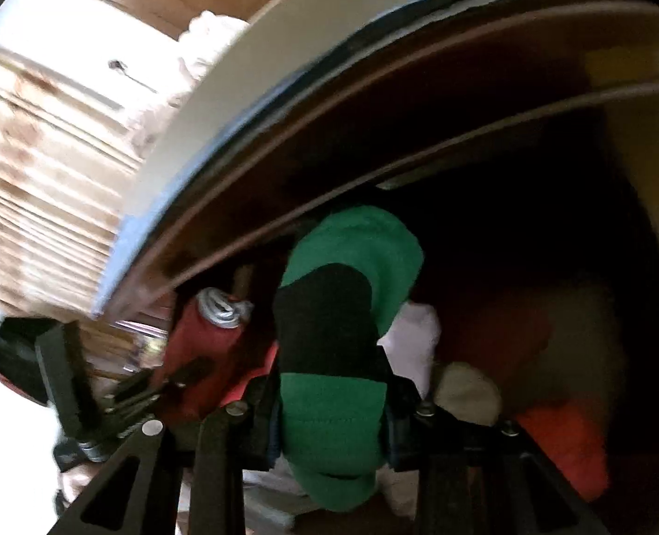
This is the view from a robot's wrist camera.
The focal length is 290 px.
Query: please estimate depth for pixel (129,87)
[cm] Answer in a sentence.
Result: The camera sees pixel (129,87) at a depth of 88.1 centimetres.
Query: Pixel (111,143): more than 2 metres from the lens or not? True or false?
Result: False.
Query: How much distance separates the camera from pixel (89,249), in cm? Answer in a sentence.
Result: Looking through the camera, pixel (89,249) is about 131.5 centimetres away.
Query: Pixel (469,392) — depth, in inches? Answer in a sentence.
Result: Pixel (469,392) is at a depth of 5.4 inches.
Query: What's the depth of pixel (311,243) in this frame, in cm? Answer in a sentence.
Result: In camera coordinates, pixel (311,243) has a depth of 11.7 centimetres.
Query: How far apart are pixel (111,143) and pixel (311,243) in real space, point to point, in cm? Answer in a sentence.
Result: As the crow flies, pixel (111,143) to pixel (311,243) is 139.7 centimetres.
